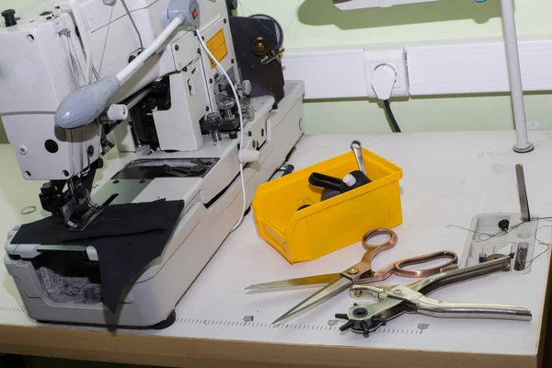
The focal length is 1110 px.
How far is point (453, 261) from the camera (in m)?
1.365
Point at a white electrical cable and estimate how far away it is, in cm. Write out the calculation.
Position in the image: (240, 121)
Edge pixels: (198, 29), (242, 221)
Apparent span = √((242 - 198)² + (221 - 29)²) = 197 px
Physical span ≈ 27.5 cm
Distance from the camera = focal length × physical span / apparent span = 1110 × 27.5 / 197 = 154.9 cm
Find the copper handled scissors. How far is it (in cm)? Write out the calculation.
Position in the image: (360, 273)
Edge pixels: (247, 288), (455, 253)
Apparent span = √((455 - 247)² + (288 - 253)²) = 211 px
Physical span ≈ 25.8 cm
Distance from the camera = focal length × physical span / apparent span = 1110 × 25.8 / 211 = 135.7 cm
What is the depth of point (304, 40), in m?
1.828
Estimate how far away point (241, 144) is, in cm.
153.9
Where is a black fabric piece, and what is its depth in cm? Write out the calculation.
Position in the image: (113, 239)
Edge pixels: (14, 243), (170, 235)
Apparent span = √((170 - 14)² + (243 - 235)²) = 156 px
Physical span ≈ 18.6 cm
Distance from the camera = focal length × physical span / apparent span = 1110 × 18.6 / 156 = 132.3 cm
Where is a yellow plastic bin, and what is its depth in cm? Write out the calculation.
Position in the image: (327, 213)
Edge pixels: (257, 228), (398, 188)
Apparent span = √((398 - 257)² + (228 - 188)²) = 147 px
Physical span ≈ 19.3 cm
Distance from the camera = focal length × physical span / apparent span = 1110 × 19.3 / 147 = 145.7 cm
